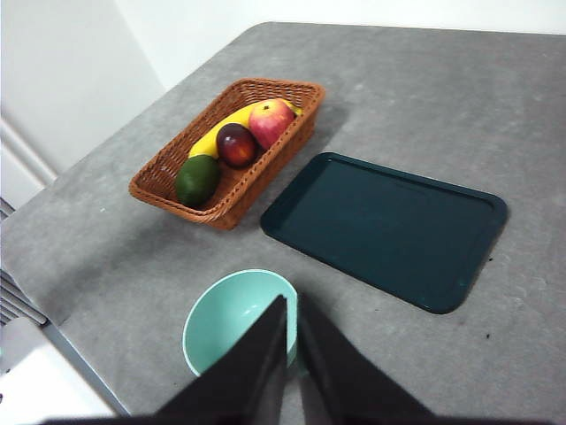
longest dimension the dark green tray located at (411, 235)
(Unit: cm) 27 cm.
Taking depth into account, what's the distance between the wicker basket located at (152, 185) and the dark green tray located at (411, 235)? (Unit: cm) 38 cm.
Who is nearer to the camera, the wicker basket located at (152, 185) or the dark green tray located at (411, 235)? The dark green tray.
